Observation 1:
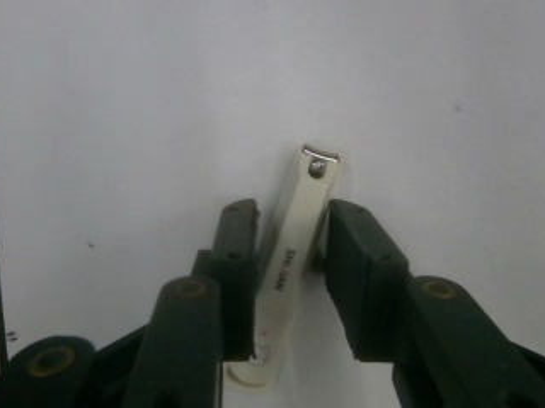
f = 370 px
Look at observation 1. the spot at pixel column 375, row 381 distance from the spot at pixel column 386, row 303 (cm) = 6
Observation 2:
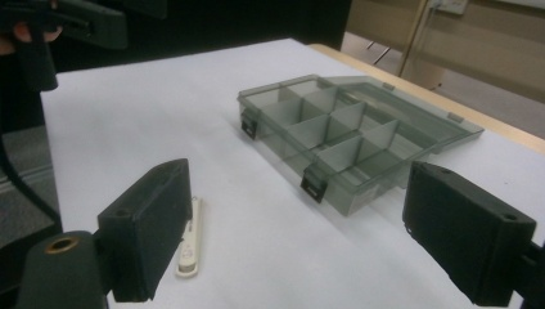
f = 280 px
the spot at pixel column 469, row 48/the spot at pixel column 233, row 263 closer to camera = spot at pixel column 233, row 263
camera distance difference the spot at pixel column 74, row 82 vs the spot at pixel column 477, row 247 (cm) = 36
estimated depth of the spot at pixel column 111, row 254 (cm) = 6
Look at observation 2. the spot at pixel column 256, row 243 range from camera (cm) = 23
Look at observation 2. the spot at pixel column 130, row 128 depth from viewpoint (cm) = 35
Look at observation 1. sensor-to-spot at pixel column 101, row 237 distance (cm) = 11
